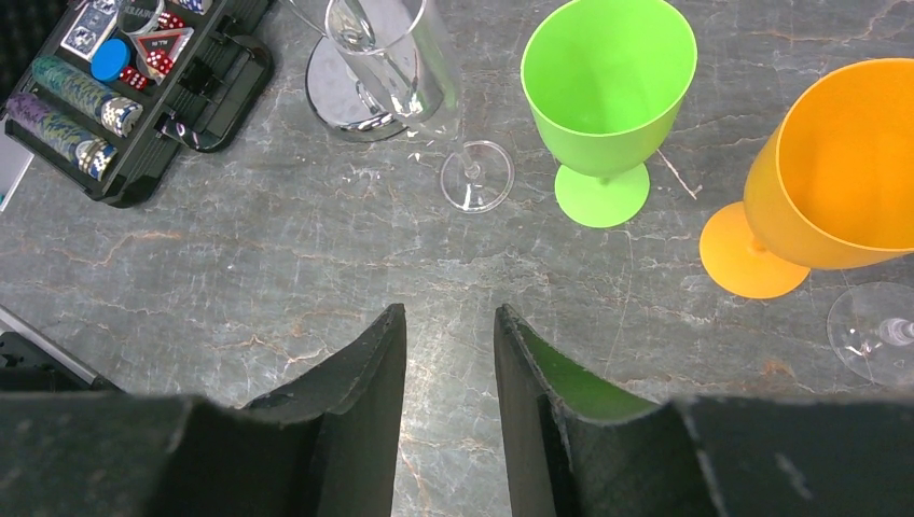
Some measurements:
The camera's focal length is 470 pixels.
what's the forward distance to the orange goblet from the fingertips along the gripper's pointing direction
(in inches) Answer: 4.4 inches
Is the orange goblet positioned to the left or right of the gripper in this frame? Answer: right
